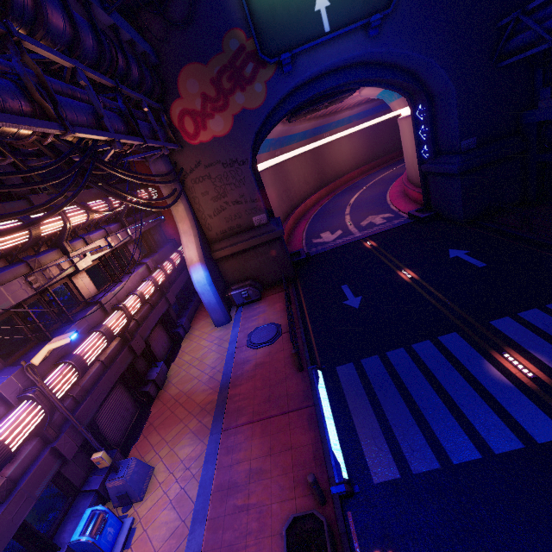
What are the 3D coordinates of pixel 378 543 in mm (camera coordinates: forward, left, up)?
(6363, -2356, -6174)

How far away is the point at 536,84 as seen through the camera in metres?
16.5

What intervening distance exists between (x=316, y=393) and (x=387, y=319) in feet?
17.2

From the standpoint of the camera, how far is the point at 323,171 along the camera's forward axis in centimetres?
4666

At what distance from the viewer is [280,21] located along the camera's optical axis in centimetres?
1463

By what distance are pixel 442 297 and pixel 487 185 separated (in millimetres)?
10682

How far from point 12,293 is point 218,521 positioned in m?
9.28

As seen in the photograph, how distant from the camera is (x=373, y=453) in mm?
8125

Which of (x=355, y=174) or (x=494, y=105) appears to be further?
(x=355, y=174)

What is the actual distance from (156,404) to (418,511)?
1127 centimetres

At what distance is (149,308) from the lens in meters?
16.1

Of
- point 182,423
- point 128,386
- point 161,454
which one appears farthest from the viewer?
point 128,386

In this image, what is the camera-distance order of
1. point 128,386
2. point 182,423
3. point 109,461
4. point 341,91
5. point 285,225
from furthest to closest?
point 285,225 > point 341,91 > point 128,386 > point 182,423 > point 109,461

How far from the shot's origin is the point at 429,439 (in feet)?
26.1

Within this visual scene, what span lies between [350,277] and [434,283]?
199 inches

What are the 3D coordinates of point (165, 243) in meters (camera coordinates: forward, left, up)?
(20.86, 8.38, 2.44)

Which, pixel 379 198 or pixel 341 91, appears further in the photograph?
pixel 379 198

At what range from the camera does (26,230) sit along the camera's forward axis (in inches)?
365

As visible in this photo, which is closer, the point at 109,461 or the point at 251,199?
the point at 109,461

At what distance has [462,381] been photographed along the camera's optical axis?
9141 millimetres

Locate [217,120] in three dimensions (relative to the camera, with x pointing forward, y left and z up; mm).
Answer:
(16859, 3556, 9510)

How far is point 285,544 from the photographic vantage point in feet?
20.0

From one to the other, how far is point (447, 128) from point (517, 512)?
801 inches
